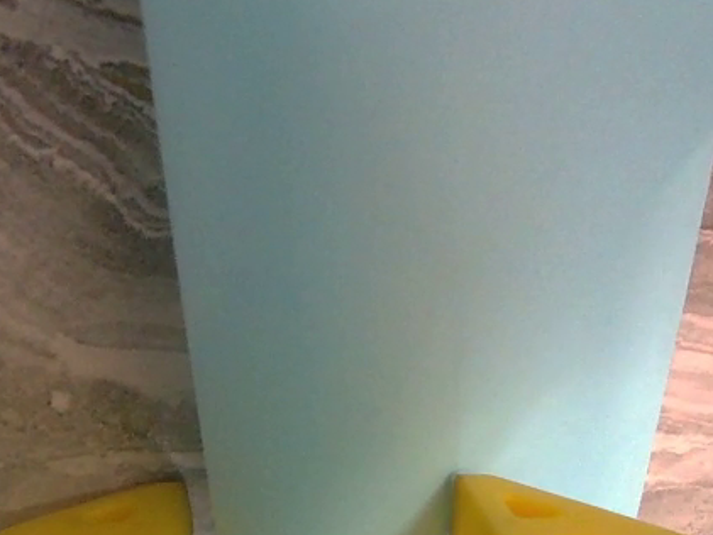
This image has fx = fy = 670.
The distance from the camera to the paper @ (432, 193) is 9 cm.
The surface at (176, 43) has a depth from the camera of 7 cm.
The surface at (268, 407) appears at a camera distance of 9 cm.
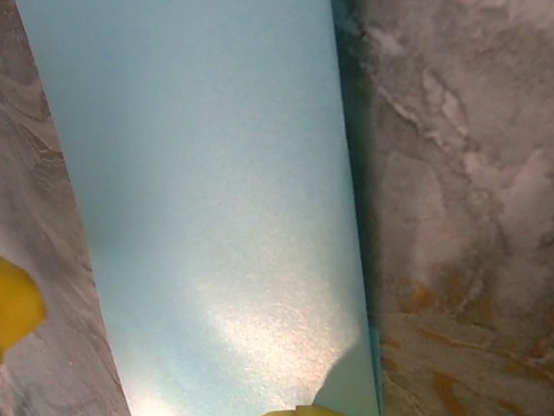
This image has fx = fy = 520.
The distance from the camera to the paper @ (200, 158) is 9 cm.
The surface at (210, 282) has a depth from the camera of 10 cm.
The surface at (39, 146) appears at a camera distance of 16 cm.
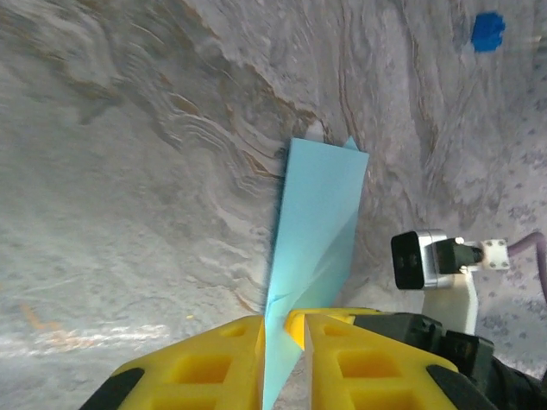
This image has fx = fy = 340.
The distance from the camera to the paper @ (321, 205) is 23 cm.
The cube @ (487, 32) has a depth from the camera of 38 cm.
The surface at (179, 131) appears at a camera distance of 15 cm.
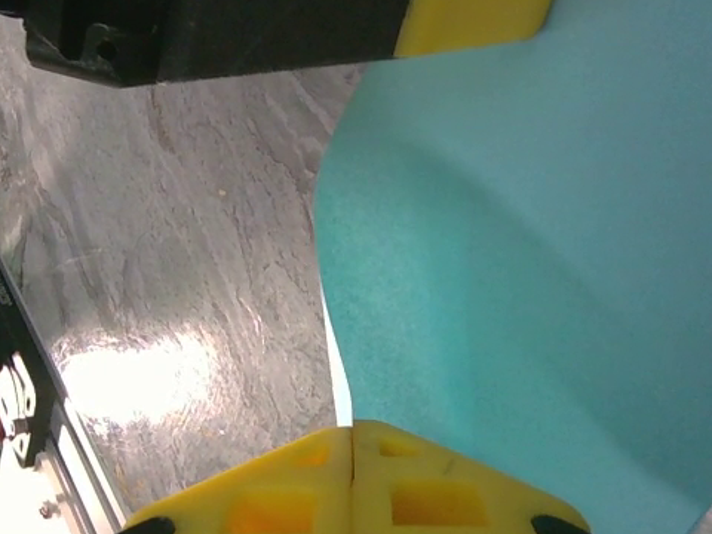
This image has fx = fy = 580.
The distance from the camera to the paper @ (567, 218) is 11 cm.
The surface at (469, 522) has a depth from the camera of 7 cm.
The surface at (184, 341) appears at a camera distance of 22 cm.
